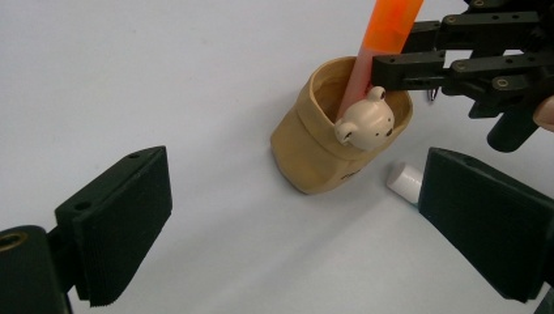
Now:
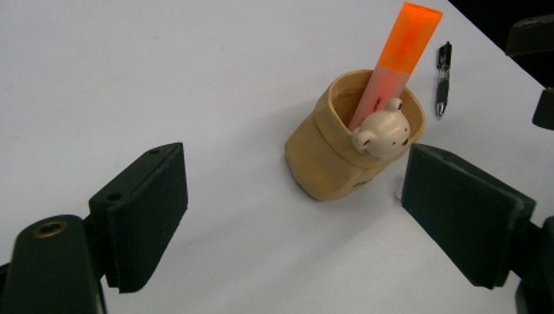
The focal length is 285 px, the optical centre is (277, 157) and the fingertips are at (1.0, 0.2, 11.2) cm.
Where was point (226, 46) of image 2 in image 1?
[208, 37]
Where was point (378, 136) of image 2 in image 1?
[360, 128]
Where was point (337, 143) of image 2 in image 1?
[321, 135]
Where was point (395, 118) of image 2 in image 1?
[378, 108]
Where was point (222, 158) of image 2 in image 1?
[207, 155]
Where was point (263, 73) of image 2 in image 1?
[246, 65]
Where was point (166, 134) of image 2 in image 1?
[147, 132]
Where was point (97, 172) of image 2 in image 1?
[76, 174]
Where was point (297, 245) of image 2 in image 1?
[286, 241]
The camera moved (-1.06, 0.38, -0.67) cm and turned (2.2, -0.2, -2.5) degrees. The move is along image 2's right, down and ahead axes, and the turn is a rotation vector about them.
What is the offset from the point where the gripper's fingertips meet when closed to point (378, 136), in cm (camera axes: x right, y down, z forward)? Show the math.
Same point in image 1: (360, 128)
Lens distortion: small
Corrected for the turn = (360, 128) rotated by (-2.2, 0.2, 2.5) degrees = (362, 143)
Disparity in x = 362 − 378 = -16 px
Pixels from centre = 362 − 277 = 85 px
Depth = (focal length × move right − pixels from centre × move ahead) ÷ disparity = (285 × (-1.06) − 85 × (-0.67)) ÷ (-16) = (-302.1 − (-56.95)) ÷ (-16) = -245.15 ÷ (-16) = 15.3 cm
Right of the camera = (x − centre x) × depth ÷ focal length = (378 − 277) × 15.3 ÷ 285 = 5.4 cm
Down from the camera = (y − centre y) × depth ÷ focal length = (136 − 157) × 15.3 ÷ 285 = -1.1 cm
Offset = (right, down, depth) − fingertips = (5.4, -1.1, 15.3) − (1.0, 0.2, 11.2) = (4.4, -1.3, 4.1) cm
Between the fingers? no
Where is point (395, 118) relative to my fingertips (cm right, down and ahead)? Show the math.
Same point in image 1: (378, 108)
Lens distortion: small
Corrected for the turn = (378, 108) rotated by (-2.2, 0.2, 2.5) degrees = (380, 124)
Disparity in x = 380 − 395 = -15 px
Pixels from centre = 380 − 277 = 103 px
Depth = (focal length × move right − pixels from centre × move ahead) ÷ disparity = (285 × (-1.06) − 103 × (-0.67)) ÷ (-15) = (-302.1 − (-69.01)) ÷ (-15) = -233.09 ÷ (-15) = 15.5 cm
Right of the camera = (x − centre x) × depth ÷ focal length = (395 − 277) × 15.5 ÷ 285 = 6.4 cm
Down from the camera = (y − centre y) × depth ÷ focal length = (118 − 157) × 15.5 ÷ 285 = -2.1 cm
Offset = (right, down, depth) − fingertips = (6.4, -2.1, 15.5) − (1.0, 0.2, 11.2) = (5.4, -2.3, 4.3) cm
Between the fingers? no
